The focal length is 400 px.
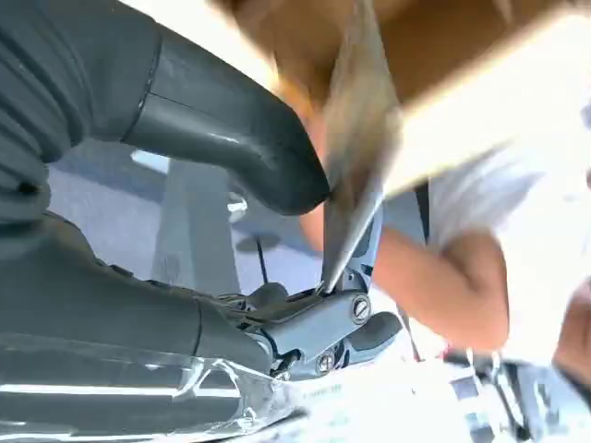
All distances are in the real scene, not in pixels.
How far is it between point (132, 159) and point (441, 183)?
4.039ft

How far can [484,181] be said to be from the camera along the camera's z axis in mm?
660

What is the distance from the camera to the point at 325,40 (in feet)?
0.744

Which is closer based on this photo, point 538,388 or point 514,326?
point 514,326

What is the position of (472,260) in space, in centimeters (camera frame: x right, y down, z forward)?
(28.1, 6.2, 61.5)

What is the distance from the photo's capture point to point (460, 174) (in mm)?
696

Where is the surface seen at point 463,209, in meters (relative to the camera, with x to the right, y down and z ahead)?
(0.290, -0.022, 0.671)

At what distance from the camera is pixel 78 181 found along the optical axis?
1.622 metres

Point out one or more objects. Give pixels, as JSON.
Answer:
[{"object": "thin card", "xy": [351, 184]}]

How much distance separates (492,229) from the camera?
2.027 feet

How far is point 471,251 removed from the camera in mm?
621

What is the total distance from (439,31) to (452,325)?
0.499 metres

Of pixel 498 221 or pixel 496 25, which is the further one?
pixel 498 221

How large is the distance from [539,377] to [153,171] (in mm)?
1734

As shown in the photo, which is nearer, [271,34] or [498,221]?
[271,34]

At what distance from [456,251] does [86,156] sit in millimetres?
1366

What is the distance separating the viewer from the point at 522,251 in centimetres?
60.3

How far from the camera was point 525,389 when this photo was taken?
4.958 feet
